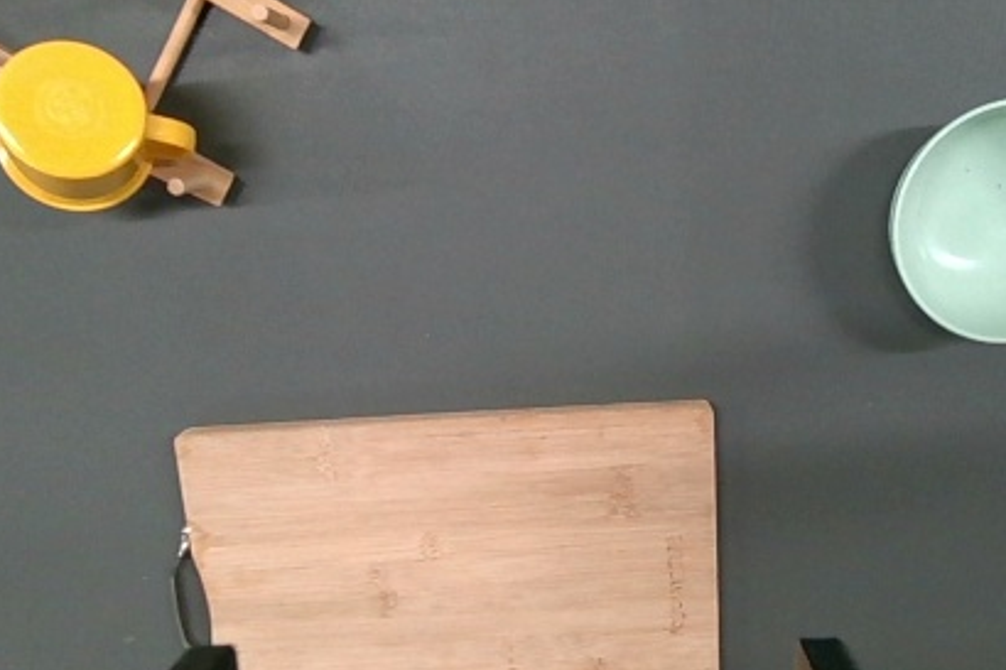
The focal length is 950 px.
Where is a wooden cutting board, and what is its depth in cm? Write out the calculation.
Pixel: (479, 585)
Endpoints: (209, 600), (714, 573)
Apparent span = sqrt((714 - 209)^2 + (600 - 573)^2) = 506 px
True span: about 32.3 cm
Depth = focal length * true span / apparent span = 950 * 32.3 / 506 = 60.6 cm
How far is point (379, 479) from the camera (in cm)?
58.8
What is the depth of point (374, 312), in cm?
57.9
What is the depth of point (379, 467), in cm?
58.6
